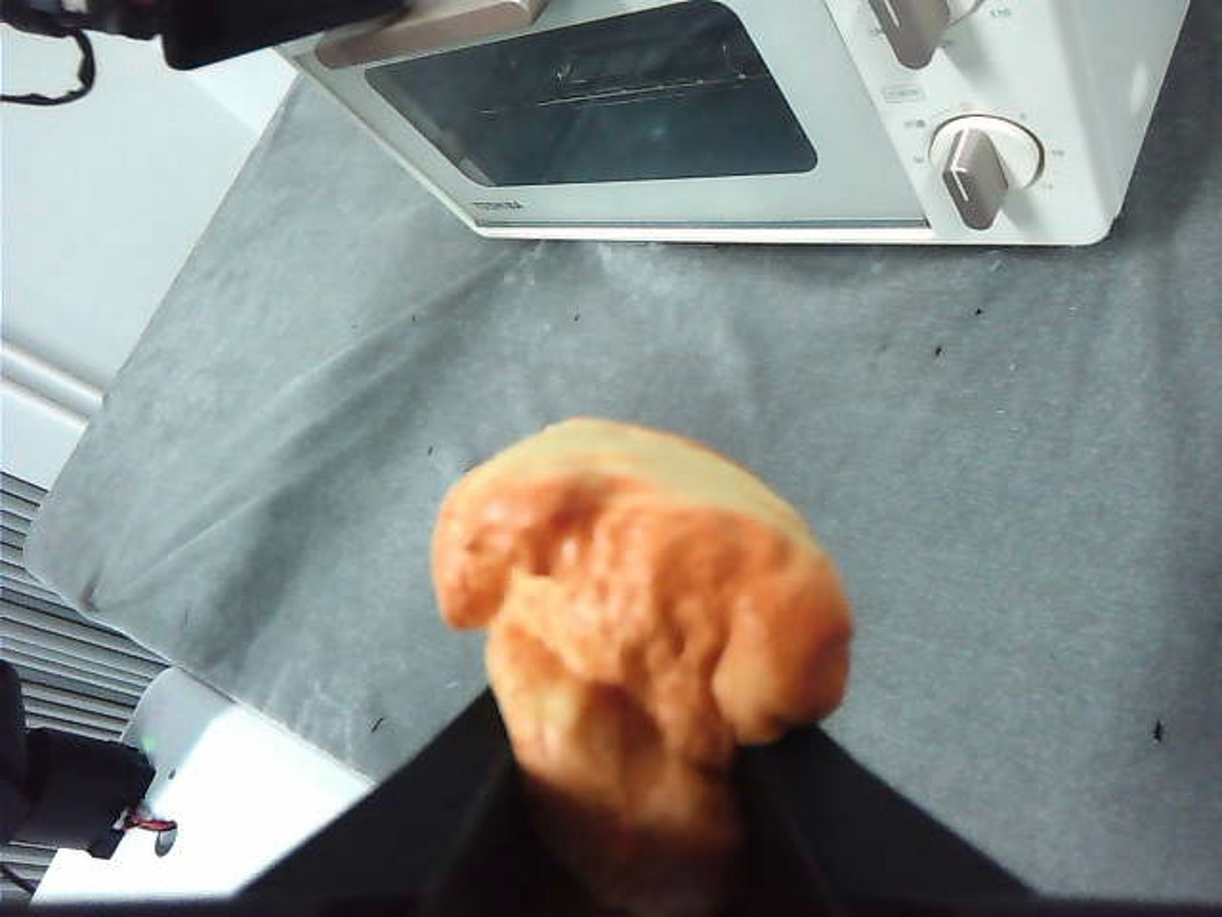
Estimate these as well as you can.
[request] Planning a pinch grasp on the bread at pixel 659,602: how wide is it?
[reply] about 3.8 cm
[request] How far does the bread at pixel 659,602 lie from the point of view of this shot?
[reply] about 8.3 cm
